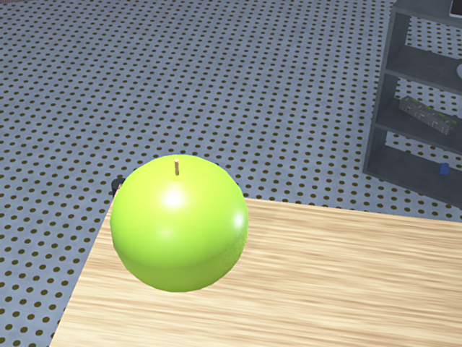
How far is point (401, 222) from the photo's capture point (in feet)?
1.466

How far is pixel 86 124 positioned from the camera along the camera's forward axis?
106.15 inches

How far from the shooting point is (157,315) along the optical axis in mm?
387

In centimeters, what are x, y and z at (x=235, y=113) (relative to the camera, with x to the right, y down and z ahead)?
(1.9, -25.0, 276.6)

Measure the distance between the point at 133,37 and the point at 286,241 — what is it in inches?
115.50

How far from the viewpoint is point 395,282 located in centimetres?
40.7

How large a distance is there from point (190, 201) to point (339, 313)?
4.43 inches

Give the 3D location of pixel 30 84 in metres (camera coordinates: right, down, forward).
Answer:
(-0.875, -0.386, 2.914)

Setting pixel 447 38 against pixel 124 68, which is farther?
pixel 447 38

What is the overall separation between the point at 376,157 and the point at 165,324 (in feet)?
7.308

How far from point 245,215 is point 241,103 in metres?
2.465

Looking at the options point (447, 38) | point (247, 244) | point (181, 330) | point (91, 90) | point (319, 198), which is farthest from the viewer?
point (447, 38)

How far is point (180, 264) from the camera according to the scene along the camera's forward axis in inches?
14.04

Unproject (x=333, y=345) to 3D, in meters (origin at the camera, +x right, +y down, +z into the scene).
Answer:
(0.057, 0.096, 0.372)

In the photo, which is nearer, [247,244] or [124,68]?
[247,244]

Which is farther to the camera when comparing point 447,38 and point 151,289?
point 447,38

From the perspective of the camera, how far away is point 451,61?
2.221m

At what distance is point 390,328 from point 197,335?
110 millimetres

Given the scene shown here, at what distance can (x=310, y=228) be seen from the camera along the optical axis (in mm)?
442

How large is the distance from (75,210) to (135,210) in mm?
2021

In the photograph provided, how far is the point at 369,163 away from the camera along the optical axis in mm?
2462

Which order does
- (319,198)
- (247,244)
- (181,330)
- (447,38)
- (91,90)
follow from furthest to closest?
(447,38) > (91,90) > (319,198) > (247,244) > (181,330)

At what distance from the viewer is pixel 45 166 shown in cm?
249.4
